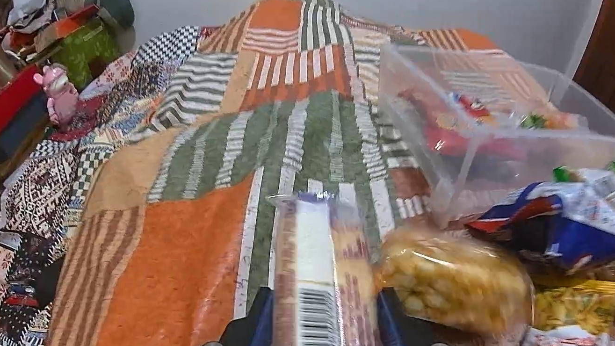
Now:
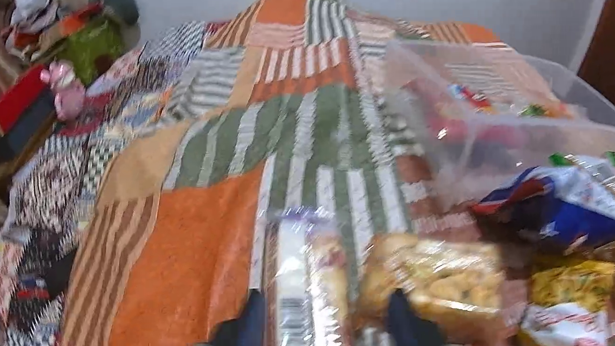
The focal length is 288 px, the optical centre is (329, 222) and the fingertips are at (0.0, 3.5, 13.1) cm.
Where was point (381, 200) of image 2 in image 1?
[375, 215]
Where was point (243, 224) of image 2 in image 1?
[230, 240]
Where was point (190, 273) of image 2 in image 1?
[174, 292]
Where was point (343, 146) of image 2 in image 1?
[335, 157]
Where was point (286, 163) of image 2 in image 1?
[276, 174]
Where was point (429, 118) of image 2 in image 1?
[426, 129]
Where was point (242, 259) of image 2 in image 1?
[228, 278]
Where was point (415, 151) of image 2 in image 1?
[410, 163]
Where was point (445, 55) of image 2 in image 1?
[441, 62]
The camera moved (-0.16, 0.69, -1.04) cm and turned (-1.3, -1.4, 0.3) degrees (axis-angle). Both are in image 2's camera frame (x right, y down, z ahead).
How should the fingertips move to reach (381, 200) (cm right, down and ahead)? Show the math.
Match in image 1: (375, 215)
Lens distortion: small
Corrected for the turn = (375, 215) rotated by (1.3, 1.4, -0.3) degrees = (382, 208)
Disparity in y = 208 − 200 = 8 px, too small to triangulate
Depth ≈ 21.0 cm
Right of the camera = (x − centre x) × depth / focal length = (381 − 329) × 21.0 / 288 = 3.8 cm
Down from the camera = (y − centre y) × depth / focal length = (200 − 222) × 21.0 / 288 = -1.6 cm
From the fingertips = (right, down, depth) − fingertips = (3.8, -1.6, 21.0) − (0.0, 3.5, 13.1) = (3.8, -5.1, 7.9) cm
Would closing now pinch that exact spot? no
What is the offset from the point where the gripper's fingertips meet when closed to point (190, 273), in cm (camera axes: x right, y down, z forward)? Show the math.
Match in image 1: (174, 292)
Lens distortion: too large to triangulate
Depth ≈ 17.6 cm
Right of the camera ≈ -9.4 cm
Down from the camera ≈ 3.5 cm
From the fingertips = (right, down, depth) − fingertips = (-9.4, 3.5, 17.6) − (0.0, 3.5, 13.1) = (-9.4, 0.0, 4.5) cm
Would closing now pinch that exact spot? no
